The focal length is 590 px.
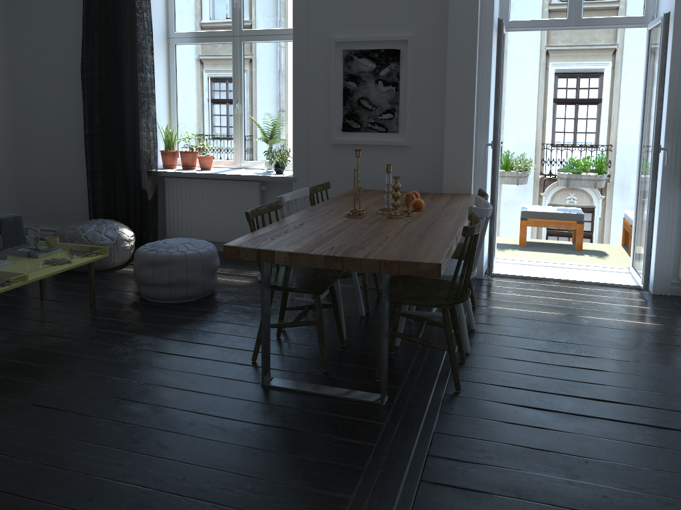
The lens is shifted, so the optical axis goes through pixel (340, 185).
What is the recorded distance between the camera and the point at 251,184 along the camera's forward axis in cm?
536

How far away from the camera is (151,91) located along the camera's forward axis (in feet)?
17.7

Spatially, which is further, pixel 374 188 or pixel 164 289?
pixel 374 188

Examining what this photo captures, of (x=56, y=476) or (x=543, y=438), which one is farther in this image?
(x=543, y=438)

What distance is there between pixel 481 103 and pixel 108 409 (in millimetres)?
3380

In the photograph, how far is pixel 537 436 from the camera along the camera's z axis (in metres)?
2.45

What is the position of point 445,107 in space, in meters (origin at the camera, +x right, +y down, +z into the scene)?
(0.85, -0.63, 4.74)

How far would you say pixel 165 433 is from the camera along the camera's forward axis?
96.3 inches

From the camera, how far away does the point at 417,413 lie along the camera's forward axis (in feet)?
8.59

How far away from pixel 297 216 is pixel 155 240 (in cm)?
254

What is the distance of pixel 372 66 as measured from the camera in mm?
4878

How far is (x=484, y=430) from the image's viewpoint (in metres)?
2.49

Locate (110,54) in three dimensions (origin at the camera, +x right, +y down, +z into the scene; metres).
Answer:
(-2.14, -1.22, 5.46)

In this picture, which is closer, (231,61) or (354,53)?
(354,53)

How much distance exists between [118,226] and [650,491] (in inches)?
169

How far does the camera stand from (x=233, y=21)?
18.8 feet

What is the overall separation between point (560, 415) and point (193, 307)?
2.43 metres

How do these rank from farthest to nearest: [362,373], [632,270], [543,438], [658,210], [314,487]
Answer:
1. [632,270]
2. [658,210]
3. [362,373]
4. [543,438]
5. [314,487]

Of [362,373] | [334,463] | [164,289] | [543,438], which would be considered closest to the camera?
[334,463]

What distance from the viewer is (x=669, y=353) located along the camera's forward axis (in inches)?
131

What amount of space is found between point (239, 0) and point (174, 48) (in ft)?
2.84

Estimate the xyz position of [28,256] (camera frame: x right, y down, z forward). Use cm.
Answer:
(-557, 128, 1046)

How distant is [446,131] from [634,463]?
2.76m
